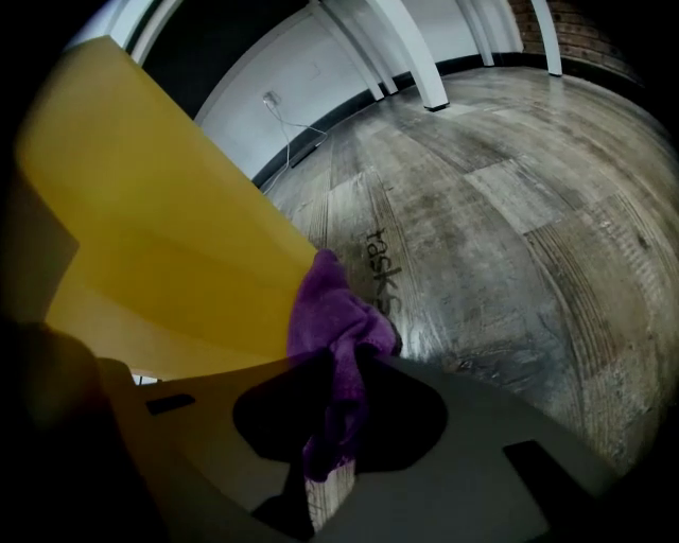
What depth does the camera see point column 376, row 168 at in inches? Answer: 10.3
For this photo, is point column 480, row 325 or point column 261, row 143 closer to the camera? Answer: point column 480, row 325
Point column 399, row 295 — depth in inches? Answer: 5.3
